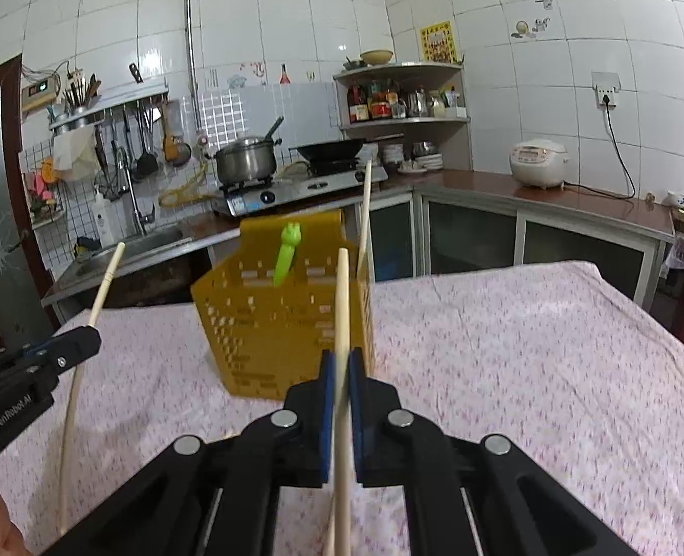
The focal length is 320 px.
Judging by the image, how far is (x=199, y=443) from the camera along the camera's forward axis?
0.06m

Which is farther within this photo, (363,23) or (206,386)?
(363,23)

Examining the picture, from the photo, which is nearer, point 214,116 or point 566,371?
point 566,371

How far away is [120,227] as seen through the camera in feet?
3.91

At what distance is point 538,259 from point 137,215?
1.61 m

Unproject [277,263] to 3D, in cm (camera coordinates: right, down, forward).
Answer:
(-6.1, -1.4, 29.3)

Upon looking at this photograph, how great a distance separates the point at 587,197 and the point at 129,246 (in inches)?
71.87

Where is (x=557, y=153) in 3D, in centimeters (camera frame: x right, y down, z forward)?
(87.7, -50.2, 98.6)

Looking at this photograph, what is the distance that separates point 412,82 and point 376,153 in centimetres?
54.4

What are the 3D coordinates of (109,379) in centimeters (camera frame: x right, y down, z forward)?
(-31.5, 13.9, 32.5)

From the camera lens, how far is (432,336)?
0.36 meters

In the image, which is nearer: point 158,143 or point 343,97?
point 158,143

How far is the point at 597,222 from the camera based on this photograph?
2.383ft

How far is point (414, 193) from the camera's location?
1375 millimetres

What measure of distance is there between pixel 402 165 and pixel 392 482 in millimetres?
1823

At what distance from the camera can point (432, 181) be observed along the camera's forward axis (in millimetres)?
1402

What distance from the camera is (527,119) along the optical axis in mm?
1263

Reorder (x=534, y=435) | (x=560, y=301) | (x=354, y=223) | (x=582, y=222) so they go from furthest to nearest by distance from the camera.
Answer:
1. (x=354, y=223)
2. (x=582, y=222)
3. (x=560, y=301)
4. (x=534, y=435)

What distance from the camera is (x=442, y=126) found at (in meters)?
1.71

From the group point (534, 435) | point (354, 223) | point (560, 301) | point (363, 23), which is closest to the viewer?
point (534, 435)

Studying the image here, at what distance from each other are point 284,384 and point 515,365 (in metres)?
0.24

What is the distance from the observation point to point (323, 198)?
1206 millimetres

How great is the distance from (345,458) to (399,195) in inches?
52.60
